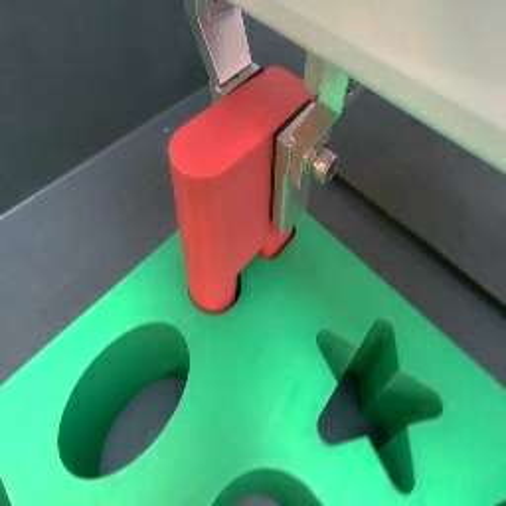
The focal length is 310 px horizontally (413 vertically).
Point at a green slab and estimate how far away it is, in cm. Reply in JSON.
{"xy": [261, 372], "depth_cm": 13.5}
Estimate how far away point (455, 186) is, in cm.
22.9
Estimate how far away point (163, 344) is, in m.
0.15
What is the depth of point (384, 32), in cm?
6.8
